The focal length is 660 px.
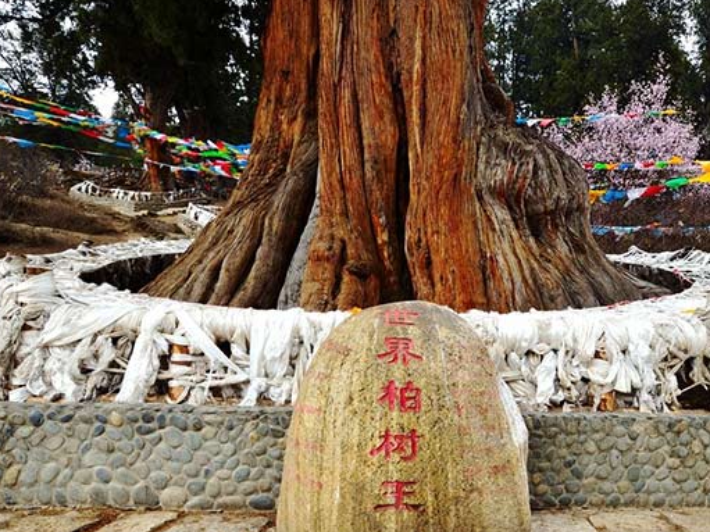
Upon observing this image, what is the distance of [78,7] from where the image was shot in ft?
28.4

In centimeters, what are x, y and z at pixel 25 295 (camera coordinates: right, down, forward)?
(-175, 16, 367)

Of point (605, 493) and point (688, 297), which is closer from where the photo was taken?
point (605, 493)

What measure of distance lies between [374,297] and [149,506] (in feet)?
6.27

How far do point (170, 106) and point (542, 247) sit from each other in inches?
628

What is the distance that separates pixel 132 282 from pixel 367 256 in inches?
114

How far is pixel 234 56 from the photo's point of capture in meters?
8.25

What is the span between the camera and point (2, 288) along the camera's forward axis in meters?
4.19

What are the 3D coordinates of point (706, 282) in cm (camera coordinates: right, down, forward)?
(269, 13, 491)

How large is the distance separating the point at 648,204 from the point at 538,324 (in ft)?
38.5

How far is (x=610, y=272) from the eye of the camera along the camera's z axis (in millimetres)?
4877

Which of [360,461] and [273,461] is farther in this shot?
[273,461]

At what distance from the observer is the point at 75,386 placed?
10.3 ft

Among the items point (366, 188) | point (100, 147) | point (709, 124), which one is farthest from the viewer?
point (100, 147)

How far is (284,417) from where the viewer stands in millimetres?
2913

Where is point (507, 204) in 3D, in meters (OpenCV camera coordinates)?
(1.05, -0.42, 4.47)

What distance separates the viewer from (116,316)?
3354mm

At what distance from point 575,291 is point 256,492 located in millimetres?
2546

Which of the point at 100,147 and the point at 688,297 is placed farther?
the point at 100,147

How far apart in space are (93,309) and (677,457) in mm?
2879

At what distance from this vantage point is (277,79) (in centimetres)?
533

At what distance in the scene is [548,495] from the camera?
9.34 feet

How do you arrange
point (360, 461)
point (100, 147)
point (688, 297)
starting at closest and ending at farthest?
point (360, 461)
point (688, 297)
point (100, 147)
